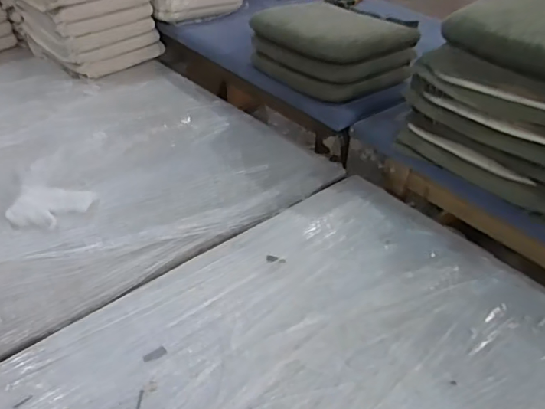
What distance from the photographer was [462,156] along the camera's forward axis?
51.30 inches

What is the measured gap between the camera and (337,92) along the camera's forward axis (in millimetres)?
1521

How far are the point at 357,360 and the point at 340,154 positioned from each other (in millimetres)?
745

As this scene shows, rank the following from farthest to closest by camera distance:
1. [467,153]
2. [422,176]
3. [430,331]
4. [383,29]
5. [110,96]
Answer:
1. [110,96]
2. [383,29]
3. [422,176]
4. [467,153]
5. [430,331]

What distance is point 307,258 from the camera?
4.061ft

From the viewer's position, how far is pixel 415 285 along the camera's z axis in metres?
1.18

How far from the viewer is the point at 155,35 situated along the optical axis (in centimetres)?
206.6

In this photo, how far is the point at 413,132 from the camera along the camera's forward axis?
1382mm

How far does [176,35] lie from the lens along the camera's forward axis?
1998 mm

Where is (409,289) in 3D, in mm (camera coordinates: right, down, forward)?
(313, 201, 1174)

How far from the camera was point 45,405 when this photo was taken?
86.5 centimetres

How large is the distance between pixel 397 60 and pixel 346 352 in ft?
3.25

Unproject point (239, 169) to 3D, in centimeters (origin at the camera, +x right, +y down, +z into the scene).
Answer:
(-10.7, -10.3, 146.3)

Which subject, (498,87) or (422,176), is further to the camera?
(422,176)

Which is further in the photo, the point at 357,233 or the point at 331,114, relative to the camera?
the point at 331,114

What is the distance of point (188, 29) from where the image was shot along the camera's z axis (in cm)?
195.9

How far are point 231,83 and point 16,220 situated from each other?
1.71 metres

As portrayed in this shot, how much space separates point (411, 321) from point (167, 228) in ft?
2.01

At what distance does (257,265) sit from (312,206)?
0.29 metres

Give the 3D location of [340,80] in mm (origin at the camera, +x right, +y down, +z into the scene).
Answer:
(192, -366, 1497)

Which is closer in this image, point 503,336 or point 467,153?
point 503,336

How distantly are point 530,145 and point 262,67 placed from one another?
0.87 m

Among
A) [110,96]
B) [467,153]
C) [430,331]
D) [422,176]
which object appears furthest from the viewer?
[110,96]
